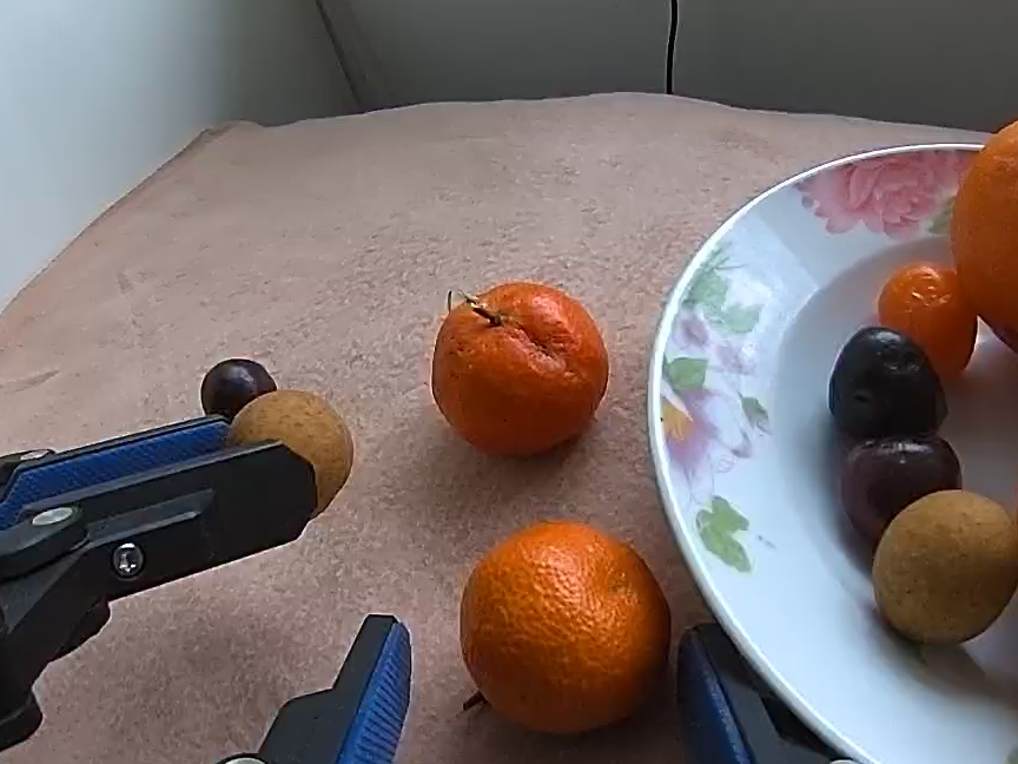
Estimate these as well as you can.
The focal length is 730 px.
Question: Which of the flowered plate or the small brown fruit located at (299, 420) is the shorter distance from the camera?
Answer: the flowered plate

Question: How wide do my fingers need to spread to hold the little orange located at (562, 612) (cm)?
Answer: around 3.5 centimetres

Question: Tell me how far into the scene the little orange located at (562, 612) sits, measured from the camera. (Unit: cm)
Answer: around 11.1 centimetres

